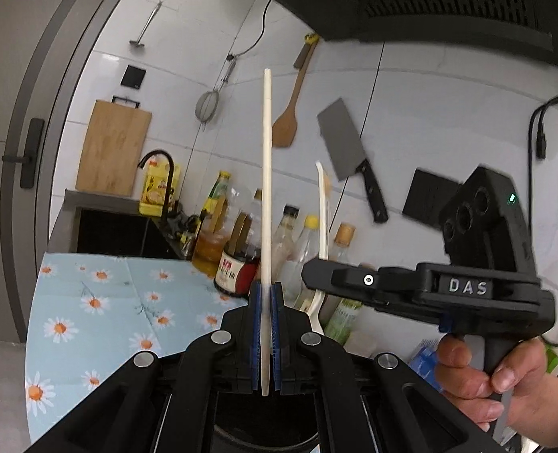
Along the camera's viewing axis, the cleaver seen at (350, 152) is 47.9 cm out.
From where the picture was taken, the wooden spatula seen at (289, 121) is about 61.5 cm away.
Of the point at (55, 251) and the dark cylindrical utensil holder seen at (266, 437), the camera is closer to the dark cylindrical utensil holder seen at (266, 437).
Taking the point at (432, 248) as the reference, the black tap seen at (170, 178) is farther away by 51.4 cm.
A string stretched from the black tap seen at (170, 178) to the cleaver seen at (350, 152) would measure 69.0 cm.
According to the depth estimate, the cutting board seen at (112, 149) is 78.9 cm from the camera.
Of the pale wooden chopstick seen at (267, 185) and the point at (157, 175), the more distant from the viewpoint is the point at (157, 175).
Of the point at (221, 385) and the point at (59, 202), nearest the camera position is the point at (221, 385).
